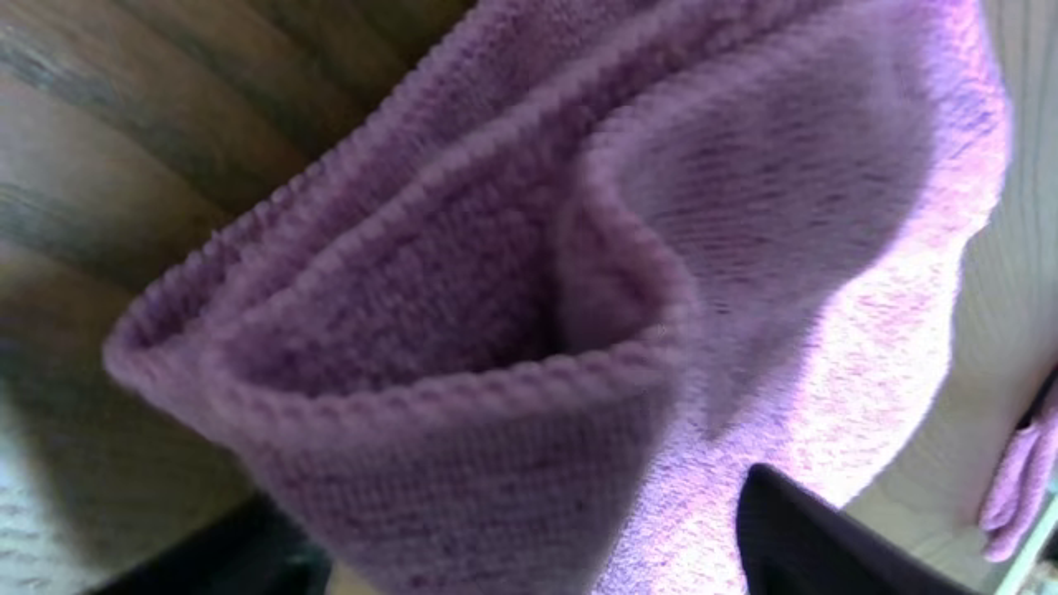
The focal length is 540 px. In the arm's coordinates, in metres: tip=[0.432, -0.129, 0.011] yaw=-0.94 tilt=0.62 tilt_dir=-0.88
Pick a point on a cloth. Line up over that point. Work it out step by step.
Cloth: at (586, 296)
Where the gripper would land: (469, 428)
Error right in the image ≈ -0.003 m
Error up in the image ≈ 0.044 m
Image right, in the arm's axes = (cos(yaw), sin(yaw)) = (cos(-0.94), sin(-0.94)) = (0.590, -0.808)
Image up, in the arm's axes = (-sin(yaw), cos(yaw)) = (0.808, 0.590)
Move = error right * image right + error up * image up = -0.003 * (0.590, -0.808) + 0.044 * (0.808, 0.590) = (0.034, 0.028) m
New position = tip + move = (0.432, -0.129) + (0.034, 0.028) = (0.466, -0.101) m
Length of the move = sqrt(0.034^2 + 0.028^2) = 0.044 m
Already lined up (within 0.02 m)? 0.044 >= 0.02, so no
